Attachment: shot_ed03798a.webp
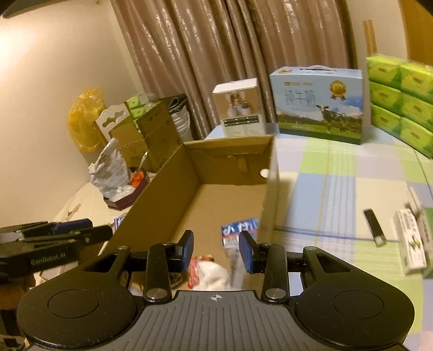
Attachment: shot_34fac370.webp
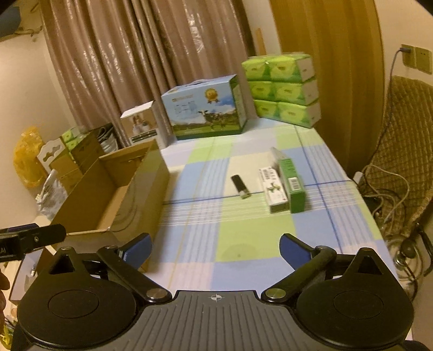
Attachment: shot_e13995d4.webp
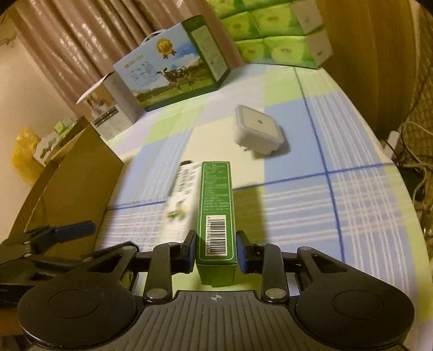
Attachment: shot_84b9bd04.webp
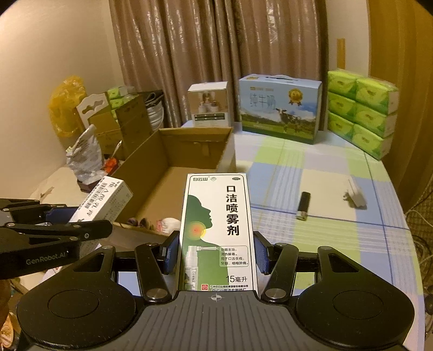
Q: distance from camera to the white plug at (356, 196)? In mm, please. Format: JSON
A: {"result_mm": 374}
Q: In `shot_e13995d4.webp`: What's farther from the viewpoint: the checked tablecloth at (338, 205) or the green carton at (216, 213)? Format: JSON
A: {"result": "checked tablecloth"}
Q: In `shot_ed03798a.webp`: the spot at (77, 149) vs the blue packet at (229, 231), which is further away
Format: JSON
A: {"result": "spot at (77, 149)"}
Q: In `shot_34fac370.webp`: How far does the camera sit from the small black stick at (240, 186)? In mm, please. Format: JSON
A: {"result_mm": 486}
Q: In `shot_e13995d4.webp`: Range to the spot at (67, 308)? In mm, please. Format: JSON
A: {"result_mm": 40}
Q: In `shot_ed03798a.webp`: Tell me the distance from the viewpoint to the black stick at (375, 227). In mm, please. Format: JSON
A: {"result_mm": 286}
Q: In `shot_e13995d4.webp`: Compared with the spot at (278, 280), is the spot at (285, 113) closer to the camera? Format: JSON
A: {"result": false}
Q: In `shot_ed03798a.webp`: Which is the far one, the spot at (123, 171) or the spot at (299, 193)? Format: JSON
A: {"result": "spot at (123, 171)"}
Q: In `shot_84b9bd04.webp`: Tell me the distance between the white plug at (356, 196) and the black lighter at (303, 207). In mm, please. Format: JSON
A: {"result_mm": 130}
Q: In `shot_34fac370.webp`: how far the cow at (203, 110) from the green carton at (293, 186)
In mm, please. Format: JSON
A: {"result_mm": 472}
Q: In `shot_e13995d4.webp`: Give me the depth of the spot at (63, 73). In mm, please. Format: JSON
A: {"result_mm": 1271}
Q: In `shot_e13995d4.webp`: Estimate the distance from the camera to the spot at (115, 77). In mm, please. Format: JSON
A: {"result_mm": 539}
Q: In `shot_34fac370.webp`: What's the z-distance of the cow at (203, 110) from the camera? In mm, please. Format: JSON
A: {"result_mm": 699}
